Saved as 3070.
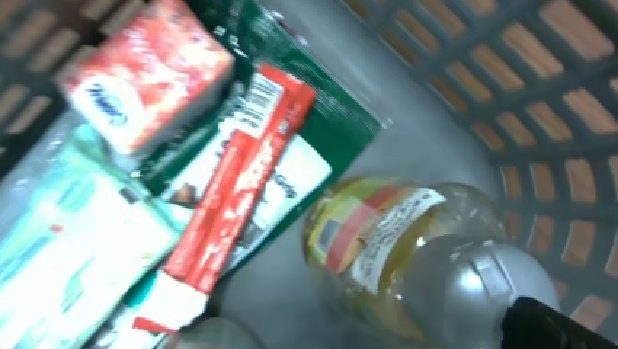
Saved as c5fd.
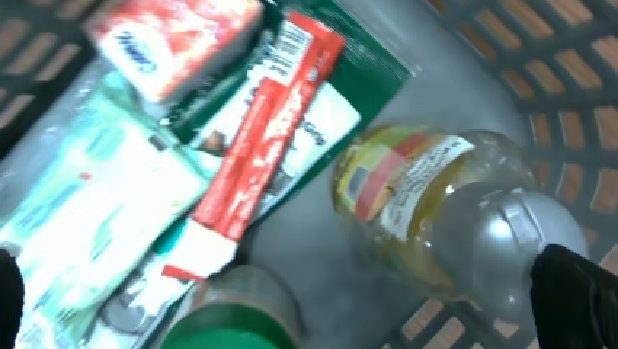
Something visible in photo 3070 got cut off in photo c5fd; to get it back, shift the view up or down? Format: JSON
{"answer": "up"}
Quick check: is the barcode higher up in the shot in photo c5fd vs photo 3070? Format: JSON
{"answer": "yes"}
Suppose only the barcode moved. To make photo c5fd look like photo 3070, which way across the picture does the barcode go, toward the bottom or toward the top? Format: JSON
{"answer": "toward the bottom"}
